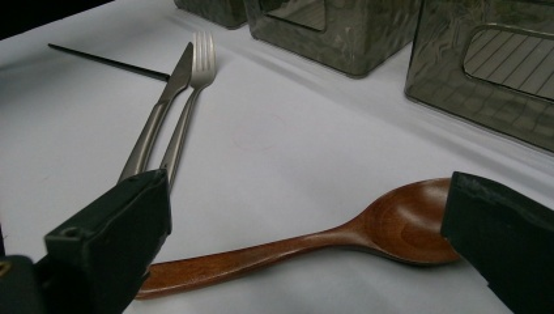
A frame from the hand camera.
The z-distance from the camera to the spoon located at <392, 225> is 140 mm.
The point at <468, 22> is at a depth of 152 mm.
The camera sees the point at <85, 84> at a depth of 299 mm.
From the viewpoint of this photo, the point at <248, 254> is 143 mm away.
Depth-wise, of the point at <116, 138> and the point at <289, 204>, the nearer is the point at <289, 204>.
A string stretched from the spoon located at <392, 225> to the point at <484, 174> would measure 64 mm.
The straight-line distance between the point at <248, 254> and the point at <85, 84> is 276 mm.
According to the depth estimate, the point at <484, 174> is 156 mm from the camera.
